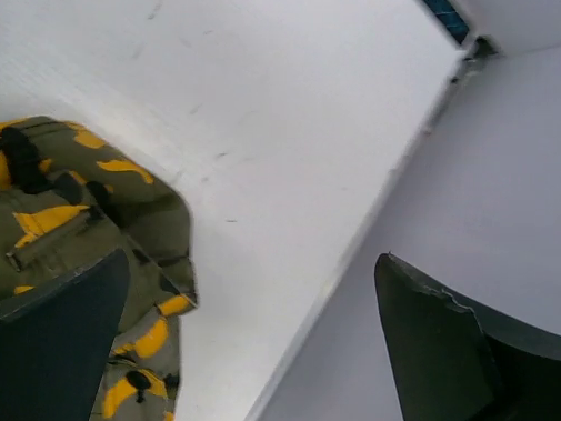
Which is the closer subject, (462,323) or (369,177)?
(462,323)

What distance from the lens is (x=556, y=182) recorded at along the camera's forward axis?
0.364 metres

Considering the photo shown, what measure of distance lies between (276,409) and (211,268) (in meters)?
0.166

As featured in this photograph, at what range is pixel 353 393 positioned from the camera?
39.6cm

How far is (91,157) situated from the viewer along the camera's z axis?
28.1 cm

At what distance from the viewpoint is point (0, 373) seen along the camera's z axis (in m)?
0.077

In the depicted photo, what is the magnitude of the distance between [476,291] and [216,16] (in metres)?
0.319

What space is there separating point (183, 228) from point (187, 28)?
0.169m

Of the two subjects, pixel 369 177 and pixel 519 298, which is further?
pixel 369 177

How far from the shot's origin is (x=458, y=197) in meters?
0.434

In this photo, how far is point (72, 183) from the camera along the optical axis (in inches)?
10.50

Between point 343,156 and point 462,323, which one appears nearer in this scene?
point 462,323

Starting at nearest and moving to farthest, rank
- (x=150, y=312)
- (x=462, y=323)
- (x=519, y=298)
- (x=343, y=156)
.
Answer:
(x=462, y=323), (x=150, y=312), (x=519, y=298), (x=343, y=156)

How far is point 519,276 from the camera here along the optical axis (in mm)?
343

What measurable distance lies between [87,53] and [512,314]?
1.252ft

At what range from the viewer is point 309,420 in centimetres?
41.8

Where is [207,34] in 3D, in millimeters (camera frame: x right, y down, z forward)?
(-62, -149, 369)

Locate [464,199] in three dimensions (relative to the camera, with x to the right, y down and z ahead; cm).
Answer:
(17.9, -1.1, 42.5)

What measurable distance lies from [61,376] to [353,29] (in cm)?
41.5

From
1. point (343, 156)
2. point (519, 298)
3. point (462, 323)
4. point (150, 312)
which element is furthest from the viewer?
point (343, 156)

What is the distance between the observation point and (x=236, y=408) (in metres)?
0.422

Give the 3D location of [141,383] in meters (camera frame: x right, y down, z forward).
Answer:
(-0.098, 0.123, 0.302)
